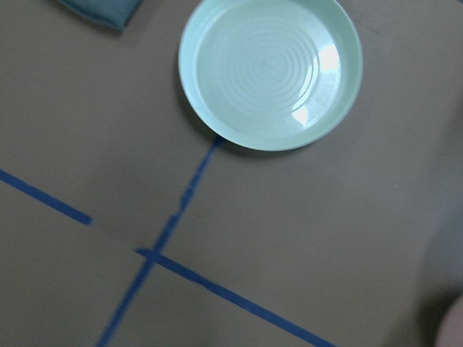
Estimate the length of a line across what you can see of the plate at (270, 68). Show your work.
True size ≈ 18.7 cm
Opposite edges: (179, 75), (361, 75)
Size in the image = 361 − 179 = 182 px
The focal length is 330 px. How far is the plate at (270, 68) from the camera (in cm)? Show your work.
Depth = focal length × true size ÷ size in the image = 330 × 18.7 ÷ 182 = 33.9 cm
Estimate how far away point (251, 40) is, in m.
0.35
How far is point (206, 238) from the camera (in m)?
0.34
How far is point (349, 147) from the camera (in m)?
0.35
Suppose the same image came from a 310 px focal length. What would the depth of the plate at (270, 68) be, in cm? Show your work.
Depth = focal length × true size ÷ size in the image = 310 × 18.7 ÷ 182 = 31.9 cm
